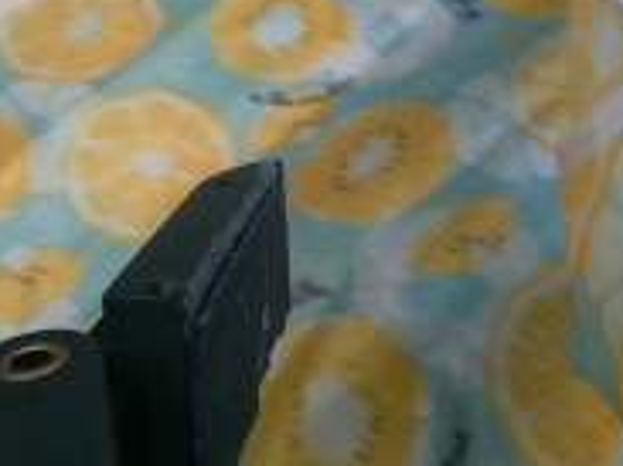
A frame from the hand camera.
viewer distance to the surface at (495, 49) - 21.7 cm
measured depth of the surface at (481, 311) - 17.8 cm
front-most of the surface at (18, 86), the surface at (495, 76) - The surface at (495, 76)
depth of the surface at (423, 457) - 17.4 cm
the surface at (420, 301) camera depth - 18.1 cm
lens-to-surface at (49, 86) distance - 24.3 cm
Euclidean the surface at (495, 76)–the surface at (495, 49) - 1.4 cm
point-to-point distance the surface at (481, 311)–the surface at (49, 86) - 15.2 cm
